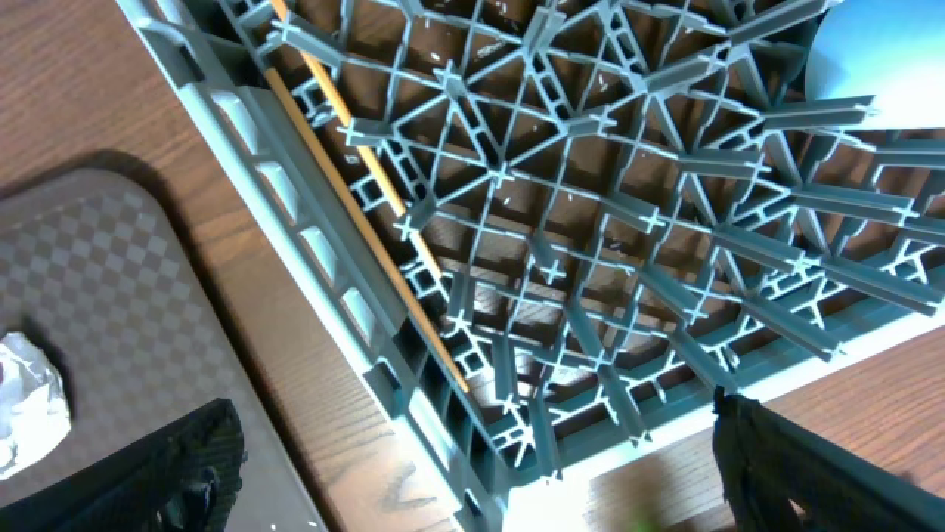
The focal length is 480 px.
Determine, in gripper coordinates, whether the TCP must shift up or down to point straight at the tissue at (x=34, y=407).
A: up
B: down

B

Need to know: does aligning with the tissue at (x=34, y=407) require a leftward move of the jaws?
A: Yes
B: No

A

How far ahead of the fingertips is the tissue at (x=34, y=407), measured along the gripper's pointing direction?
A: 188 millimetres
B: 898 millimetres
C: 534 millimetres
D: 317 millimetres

A

